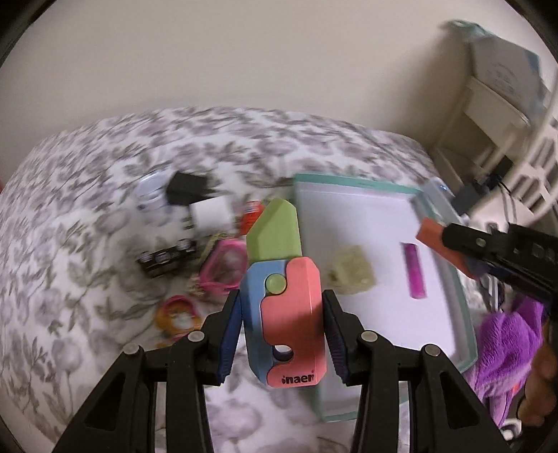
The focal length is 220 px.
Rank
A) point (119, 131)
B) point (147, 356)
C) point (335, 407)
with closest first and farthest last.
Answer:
point (147, 356), point (335, 407), point (119, 131)

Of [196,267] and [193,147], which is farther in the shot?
[193,147]

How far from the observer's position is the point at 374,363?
57 millimetres

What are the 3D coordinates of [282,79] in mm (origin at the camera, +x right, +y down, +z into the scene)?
(7, -334, 417)

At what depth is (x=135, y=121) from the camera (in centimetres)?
39.9

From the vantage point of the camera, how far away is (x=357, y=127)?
47.0cm

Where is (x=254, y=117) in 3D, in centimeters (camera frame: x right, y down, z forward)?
(-5.2, -23.4, 42.8)

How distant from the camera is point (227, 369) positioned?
0.234 ft

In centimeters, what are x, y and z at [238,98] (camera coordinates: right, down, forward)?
(-9.4, -30.1, 44.8)

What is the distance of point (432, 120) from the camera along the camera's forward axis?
0.470 metres

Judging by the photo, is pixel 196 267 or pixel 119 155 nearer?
pixel 196 267

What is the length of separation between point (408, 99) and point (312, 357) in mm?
617

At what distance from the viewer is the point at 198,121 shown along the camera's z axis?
40.3 centimetres

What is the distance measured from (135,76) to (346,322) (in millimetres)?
628

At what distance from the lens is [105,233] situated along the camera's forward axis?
0.235 metres

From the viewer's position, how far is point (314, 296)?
0.101 metres

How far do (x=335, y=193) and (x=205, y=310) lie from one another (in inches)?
9.41

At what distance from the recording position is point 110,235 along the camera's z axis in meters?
0.234

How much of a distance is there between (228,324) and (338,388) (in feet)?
0.553

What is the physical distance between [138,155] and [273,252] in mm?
364

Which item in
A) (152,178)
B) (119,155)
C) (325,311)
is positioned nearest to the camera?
(325,311)

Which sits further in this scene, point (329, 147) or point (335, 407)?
point (329, 147)

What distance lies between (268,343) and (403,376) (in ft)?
0.211
